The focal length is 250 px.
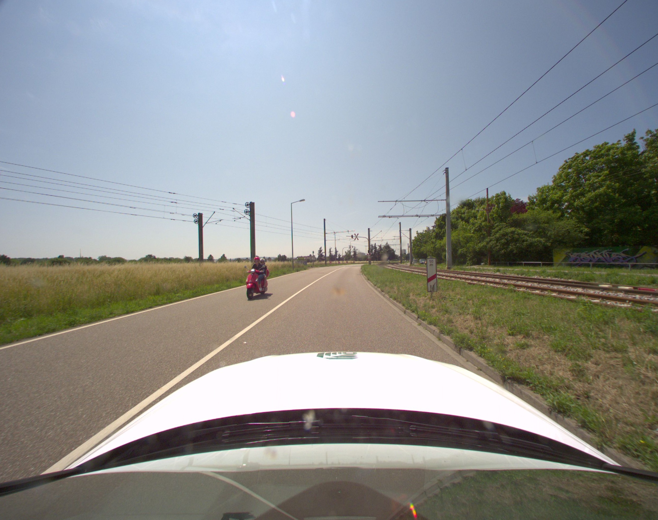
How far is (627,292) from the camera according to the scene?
7400mm

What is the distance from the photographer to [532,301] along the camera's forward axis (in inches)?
192

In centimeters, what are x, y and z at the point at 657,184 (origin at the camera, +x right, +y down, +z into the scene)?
(3252, -735, 2473)

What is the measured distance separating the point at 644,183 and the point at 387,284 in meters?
33.5

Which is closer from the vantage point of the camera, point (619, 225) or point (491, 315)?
point (491, 315)

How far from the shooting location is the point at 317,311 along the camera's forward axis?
7.13m

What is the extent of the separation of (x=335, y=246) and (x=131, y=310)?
195 ft

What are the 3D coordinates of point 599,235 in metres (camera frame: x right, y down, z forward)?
(30.01, -2.60, 27.82)

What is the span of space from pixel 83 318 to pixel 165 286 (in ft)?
16.6

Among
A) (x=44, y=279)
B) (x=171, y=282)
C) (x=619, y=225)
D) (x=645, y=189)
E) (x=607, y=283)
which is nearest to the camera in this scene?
(x=44, y=279)

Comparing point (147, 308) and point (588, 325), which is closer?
point (588, 325)

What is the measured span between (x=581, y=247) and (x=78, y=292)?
153 feet

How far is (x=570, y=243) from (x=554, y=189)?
7.43 meters

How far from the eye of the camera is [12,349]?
432cm

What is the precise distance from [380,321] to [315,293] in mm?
5325

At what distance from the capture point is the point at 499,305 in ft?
16.7

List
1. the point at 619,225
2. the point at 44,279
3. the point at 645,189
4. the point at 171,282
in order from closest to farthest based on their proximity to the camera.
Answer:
the point at 44,279, the point at 171,282, the point at 645,189, the point at 619,225

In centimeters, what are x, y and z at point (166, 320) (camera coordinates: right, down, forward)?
(-428, 157, 630)

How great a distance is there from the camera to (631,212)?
80.4 feet

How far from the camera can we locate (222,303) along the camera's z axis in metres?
8.55

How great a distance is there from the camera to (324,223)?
2224 inches

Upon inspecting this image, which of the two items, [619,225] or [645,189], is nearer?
[645,189]

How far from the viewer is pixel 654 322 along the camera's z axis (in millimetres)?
3056
